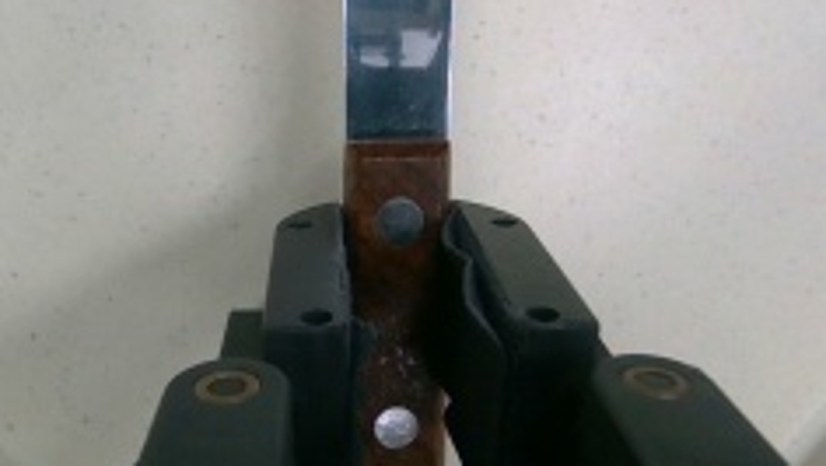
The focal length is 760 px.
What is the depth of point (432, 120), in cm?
9.4
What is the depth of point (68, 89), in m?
0.10
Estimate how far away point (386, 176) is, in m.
0.09
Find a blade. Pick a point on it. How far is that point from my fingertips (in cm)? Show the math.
Where the fingertips would meet: at (412, 345), depth ≈ 11.2 cm
Blade: at (411, 103), depth ≈ 9.3 cm
Forward = object depth − fingertip depth = 9.3 − 11.2 = -1.9 cm
Right of the fingertips ≈ -0.2 cm
Down from the fingertips ≈ -3.1 cm
Total distance = √(forward² + right² + down²) = √((-1.9)² + (-0.2)² + (-3.1)²) = 3.6 cm
